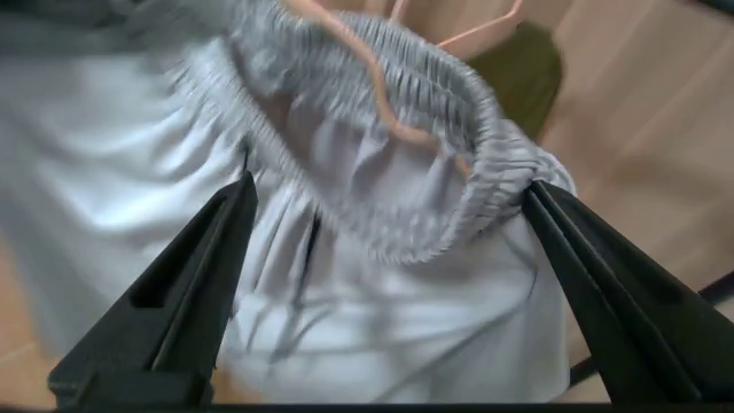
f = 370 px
Can you tell if the spot at pixel (x=554, y=49) is more than 8 in away from the camera?
(A) Yes (B) No
(A) Yes
